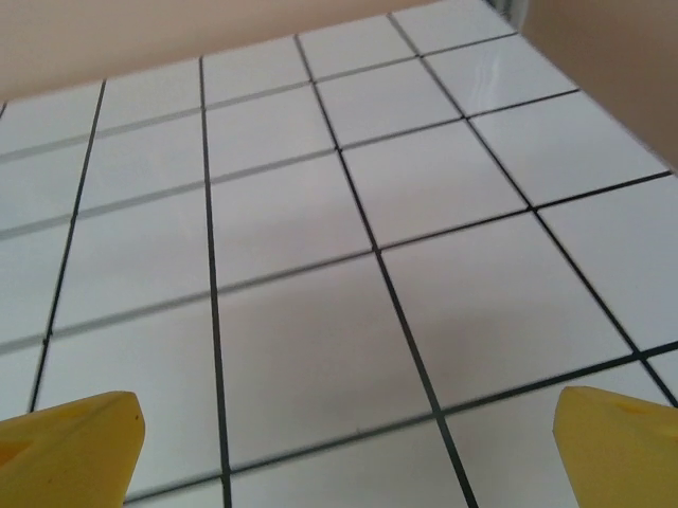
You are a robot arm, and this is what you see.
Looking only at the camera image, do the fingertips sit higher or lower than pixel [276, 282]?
lower
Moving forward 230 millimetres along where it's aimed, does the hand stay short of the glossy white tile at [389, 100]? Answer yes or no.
yes
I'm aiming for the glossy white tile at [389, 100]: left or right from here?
right
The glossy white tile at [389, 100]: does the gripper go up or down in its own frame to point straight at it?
up
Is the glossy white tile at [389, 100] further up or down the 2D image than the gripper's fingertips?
up
